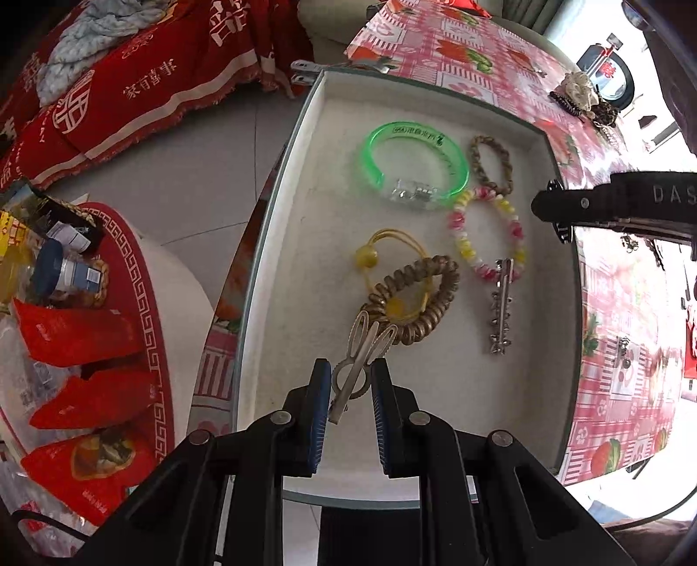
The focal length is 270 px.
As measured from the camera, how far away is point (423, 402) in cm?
14.8

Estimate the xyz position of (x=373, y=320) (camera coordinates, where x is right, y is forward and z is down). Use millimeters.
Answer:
(11, 141, 12)

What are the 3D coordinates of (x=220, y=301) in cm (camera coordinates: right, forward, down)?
(-7.2, 13.6, 0.2)

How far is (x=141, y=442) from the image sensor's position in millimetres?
286

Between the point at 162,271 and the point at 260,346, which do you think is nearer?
the point at 260,346

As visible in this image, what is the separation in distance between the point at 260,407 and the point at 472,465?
0.12m

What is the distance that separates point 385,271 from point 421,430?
0.10 metres

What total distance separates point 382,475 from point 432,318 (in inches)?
3.96

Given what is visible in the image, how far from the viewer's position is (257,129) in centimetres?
78.5

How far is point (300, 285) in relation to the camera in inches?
6.14

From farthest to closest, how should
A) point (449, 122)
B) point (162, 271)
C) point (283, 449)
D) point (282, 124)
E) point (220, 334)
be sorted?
1. point (282, 124)
2. point (162, 271)
3. point (449, 122)
4. point (220, 334)
5. point (283, 449)

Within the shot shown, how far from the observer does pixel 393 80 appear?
16.4 centimetres

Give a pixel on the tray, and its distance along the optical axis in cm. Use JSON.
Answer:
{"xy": [279, 244], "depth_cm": 15.8}

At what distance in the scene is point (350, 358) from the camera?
0.13 meters

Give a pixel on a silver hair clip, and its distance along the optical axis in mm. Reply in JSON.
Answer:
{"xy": [364, 348], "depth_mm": 127}

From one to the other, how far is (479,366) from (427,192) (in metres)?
0.12

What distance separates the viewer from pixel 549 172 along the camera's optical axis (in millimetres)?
168

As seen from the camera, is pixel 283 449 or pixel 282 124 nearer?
pixel 283 449

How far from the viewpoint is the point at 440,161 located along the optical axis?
179 millimetres
